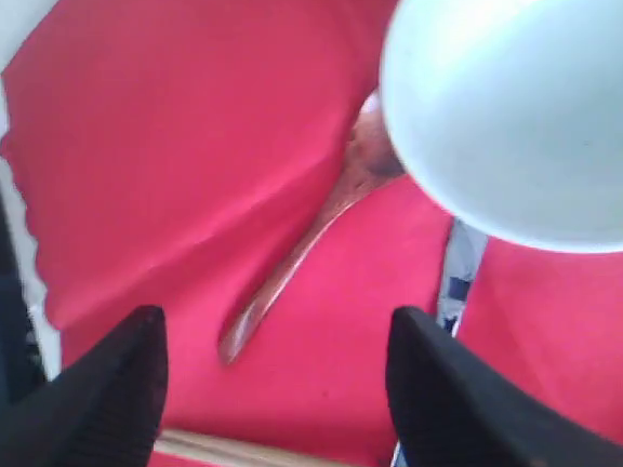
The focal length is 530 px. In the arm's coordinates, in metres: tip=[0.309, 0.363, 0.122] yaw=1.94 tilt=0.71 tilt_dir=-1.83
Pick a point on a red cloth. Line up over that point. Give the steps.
Red cloth: pixel (186, 93)
Spot straight below the gripper: (449, 287)
Gap right in the image ~ -0.161 m
Gap up in the image ~ 0.104 m
Image right, in the arm's axes = (cos(yaw), sin(yaw)) = (cos(1.94), sin(1.94)) = (-0.361, 0.933)
Image up, in the arm's axes = (-sin(yaw), cos(yaw)) = (-0.933, -0.361)
Move = gap right * image right + gap up * image up = -0.161 * (-0.361, 0.933) + 0.104 * (-0.933, -0.361) = (-0.039, -0.188) m
Goal = tip + move = (0.309, 0.363) + (-0.039, -0.188) = (0.270, 0.175) m
Distance to move = sqrt((-0.039)**2 + (-0.188)**2) = 0.192 m
Lined up already (within 0.02 m)? 0.192 >= 0.02, so no
